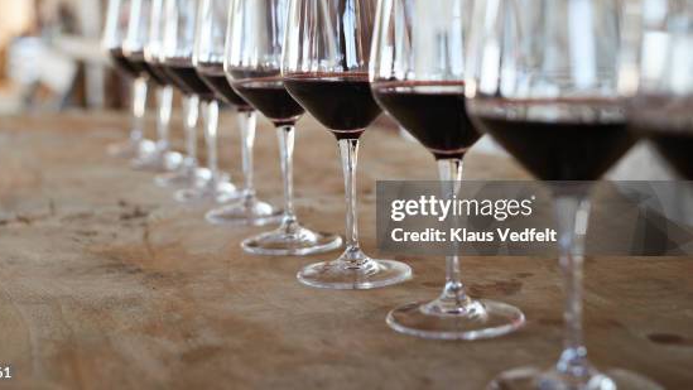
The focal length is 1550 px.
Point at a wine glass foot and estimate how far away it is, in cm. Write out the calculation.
Position in the image: (456, 319)
Endpoints: (386, 321), (524, 319)
Span in the image = sqrt((524 - 386)^2 + (321 - 319)^2) = 138 px
Actual span ≈ 7.3 cm
Depth = focal length * actual span / span in the image = 1550 * 7.3 / 138 = 82.0 cm
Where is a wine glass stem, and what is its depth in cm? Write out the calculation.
Position in the image: (572, 278)
Endpoints: (571, 192), (574, 376)
Span in the image = sqrt((574 - 571)^2 + (376 - 192)^2) = 184 px
Actual span ≈ 8.4 cm
Depth = focal length * actual span / span in the image = 1550 * 8.4 / 184 = 70.8 cm
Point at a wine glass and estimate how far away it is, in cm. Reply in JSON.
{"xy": [553, 80], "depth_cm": 71.3}
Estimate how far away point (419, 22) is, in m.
0.84
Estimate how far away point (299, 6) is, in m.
0.95
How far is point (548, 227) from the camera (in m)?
1.07
